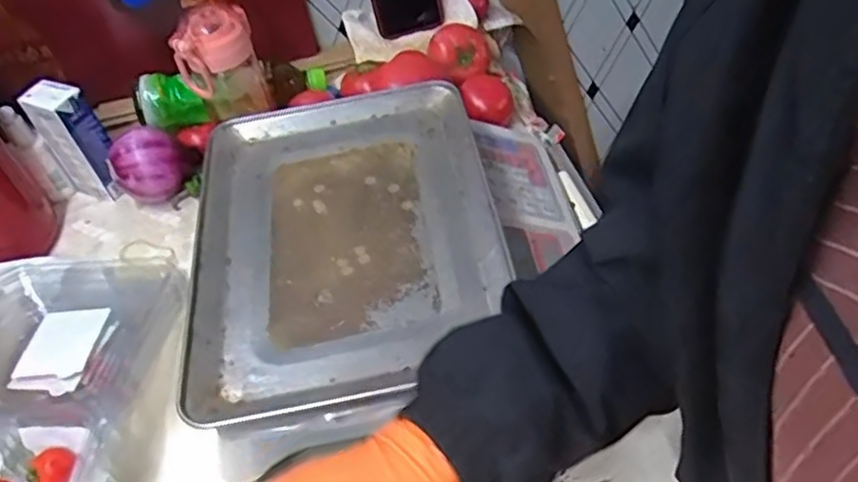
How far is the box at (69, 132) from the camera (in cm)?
79.7
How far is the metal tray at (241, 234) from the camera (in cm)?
57.4
